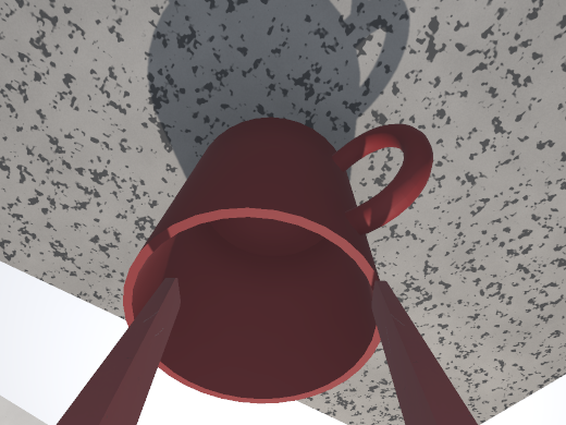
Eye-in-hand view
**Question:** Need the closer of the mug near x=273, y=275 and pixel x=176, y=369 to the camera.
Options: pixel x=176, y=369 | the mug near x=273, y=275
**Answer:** pixel x=176, y=369

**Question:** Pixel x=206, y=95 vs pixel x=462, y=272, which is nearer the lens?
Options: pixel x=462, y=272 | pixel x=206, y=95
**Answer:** pixel x=206, y=95

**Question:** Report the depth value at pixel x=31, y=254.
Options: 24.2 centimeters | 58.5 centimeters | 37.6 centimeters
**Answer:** 24.2 centimeters

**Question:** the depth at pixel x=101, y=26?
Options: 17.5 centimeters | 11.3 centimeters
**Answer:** 17.5 centimeters

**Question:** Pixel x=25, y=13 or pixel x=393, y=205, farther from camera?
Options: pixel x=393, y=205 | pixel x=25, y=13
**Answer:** pixel x=25, y=13

